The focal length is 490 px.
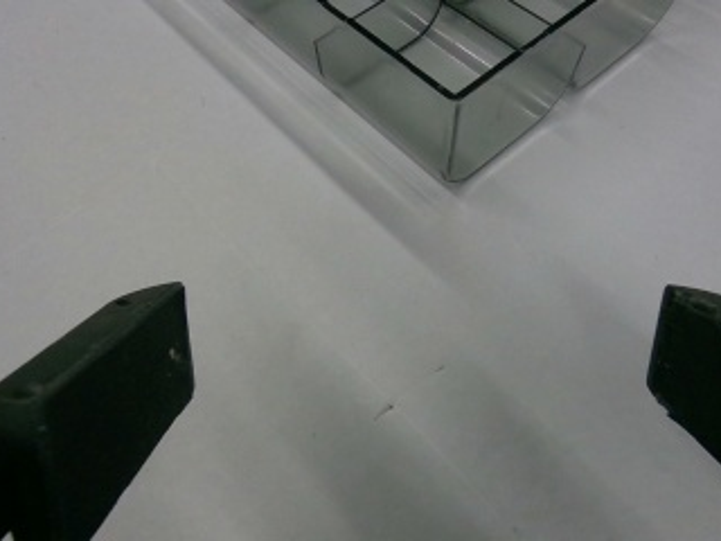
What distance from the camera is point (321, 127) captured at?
0.582 ft

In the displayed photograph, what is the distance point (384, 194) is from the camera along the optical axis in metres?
0.163

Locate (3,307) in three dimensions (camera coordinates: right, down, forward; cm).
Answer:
(-11.1, 1.2, 15.6)

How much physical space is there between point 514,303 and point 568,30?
78 mm

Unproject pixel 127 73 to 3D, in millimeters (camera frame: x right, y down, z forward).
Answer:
(-93, -79, 198)

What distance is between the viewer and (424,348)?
0.456 ft

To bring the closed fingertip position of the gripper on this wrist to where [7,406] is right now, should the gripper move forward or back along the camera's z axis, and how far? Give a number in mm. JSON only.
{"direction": "back", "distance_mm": 56}

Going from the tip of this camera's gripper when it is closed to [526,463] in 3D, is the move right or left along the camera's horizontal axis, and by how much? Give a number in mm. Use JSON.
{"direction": "right", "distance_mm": 30}

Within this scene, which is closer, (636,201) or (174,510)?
(174,510)

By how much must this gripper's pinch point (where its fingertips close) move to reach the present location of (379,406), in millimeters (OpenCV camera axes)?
(-8, 31, 21)

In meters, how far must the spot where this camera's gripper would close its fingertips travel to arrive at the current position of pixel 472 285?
0.040

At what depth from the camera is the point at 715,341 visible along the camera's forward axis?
2.91 inches

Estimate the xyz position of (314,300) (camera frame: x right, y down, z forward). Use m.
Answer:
(-0.014, 0.009, 0.148)

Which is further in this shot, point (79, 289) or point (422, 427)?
point (79, 289)

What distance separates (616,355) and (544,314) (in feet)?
0.072

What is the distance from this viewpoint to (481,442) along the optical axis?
0.127 m

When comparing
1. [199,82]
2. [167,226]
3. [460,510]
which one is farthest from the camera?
[199,82]

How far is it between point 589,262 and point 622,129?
5.6 cm

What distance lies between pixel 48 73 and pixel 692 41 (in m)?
0.255

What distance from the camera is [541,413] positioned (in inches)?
5.06

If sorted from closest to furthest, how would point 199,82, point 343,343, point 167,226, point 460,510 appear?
point 460,510, point 343,343, point 167,226, point 199,82

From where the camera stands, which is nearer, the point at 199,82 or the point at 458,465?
the point at 458,465

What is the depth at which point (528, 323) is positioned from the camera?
140 millimetres

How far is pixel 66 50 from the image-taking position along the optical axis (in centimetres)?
20.6

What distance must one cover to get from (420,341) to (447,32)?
0.127 m

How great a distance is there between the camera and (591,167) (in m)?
0.161

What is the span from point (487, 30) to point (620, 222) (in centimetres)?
9.5
